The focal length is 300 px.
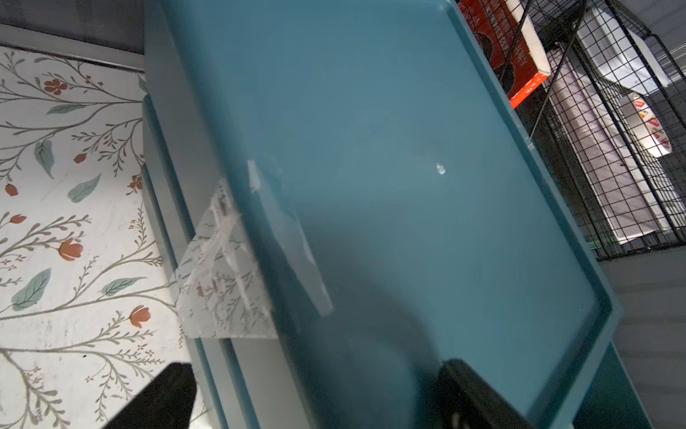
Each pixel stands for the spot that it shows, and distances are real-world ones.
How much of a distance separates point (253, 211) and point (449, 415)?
80 millimetres

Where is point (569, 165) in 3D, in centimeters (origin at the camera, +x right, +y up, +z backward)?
(30.2, 6.3, -44.1)

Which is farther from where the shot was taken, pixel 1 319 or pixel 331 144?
pixel 1 319

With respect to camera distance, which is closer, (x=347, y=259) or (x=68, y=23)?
(x=347, y=259)

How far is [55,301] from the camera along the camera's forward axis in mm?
206

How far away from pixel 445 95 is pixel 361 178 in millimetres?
84

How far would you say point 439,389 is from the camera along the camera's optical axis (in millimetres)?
98

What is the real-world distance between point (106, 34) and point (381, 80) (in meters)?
0.331

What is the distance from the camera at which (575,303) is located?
16.3 centimetres

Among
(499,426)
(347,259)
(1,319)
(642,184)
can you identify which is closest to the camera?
(499,426)

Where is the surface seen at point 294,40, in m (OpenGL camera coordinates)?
(-0.020, 0.064, -0.115)

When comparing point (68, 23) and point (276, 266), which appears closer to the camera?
point (276, 266)

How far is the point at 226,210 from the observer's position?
0.286 ft

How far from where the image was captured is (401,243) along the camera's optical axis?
10.9 cm

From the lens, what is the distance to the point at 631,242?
451 millimetres

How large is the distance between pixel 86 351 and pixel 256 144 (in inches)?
9.33

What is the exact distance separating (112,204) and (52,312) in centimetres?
8.9

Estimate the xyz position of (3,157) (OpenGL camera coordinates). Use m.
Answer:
(-0.273, 0.043, -0.210)

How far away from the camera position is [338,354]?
0.079 meters

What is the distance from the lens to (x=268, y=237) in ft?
0.261

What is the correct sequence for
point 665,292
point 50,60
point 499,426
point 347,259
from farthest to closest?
point 665,292, point 50,60, point 347,259, point 499,426

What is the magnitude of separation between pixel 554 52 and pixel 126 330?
60.2 cm

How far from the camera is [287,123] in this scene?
0.326 ft
